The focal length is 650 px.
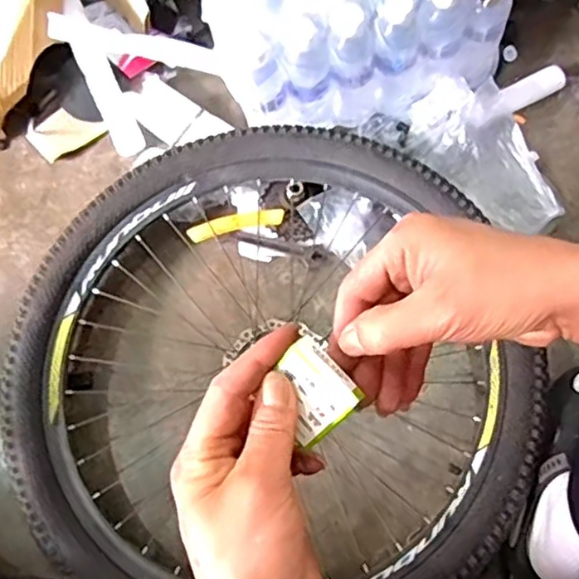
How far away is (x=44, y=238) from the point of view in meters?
0.976

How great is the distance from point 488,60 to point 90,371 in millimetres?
678

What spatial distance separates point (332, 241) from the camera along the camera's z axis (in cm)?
89.1

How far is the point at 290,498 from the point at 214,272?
2.001 feet

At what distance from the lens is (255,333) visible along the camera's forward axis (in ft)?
2.783

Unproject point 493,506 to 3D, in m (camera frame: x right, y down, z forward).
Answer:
(0.232, 0.247, 0.712)

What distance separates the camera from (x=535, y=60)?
99.9 centimetres

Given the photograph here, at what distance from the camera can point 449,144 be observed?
0.902 meters

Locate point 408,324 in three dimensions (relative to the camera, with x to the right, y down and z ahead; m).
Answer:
(0.058, 0.017, 0.314)

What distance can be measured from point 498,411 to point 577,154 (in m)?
0.426

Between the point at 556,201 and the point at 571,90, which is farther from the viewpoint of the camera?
the point at 571,90

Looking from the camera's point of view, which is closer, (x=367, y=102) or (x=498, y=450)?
(x=498, y=450)

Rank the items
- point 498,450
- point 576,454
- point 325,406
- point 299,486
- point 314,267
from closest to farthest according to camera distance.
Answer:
point 325,406
point 576,454
point 498,450
point 299,486
point 314,267

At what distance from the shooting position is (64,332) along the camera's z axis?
0.848 metres

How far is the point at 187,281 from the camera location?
93.7 centimetres

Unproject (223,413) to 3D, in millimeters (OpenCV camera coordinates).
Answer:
(-34, 64, 335)

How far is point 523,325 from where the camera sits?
1.014 ft

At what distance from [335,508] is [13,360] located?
0.435 metres

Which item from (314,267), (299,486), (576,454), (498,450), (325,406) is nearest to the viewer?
(325,406)

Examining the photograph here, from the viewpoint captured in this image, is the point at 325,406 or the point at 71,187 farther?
the point at 71,187

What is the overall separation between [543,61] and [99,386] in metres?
0.815

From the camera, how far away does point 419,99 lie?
93.9cm

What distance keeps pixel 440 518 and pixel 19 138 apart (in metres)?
0.813
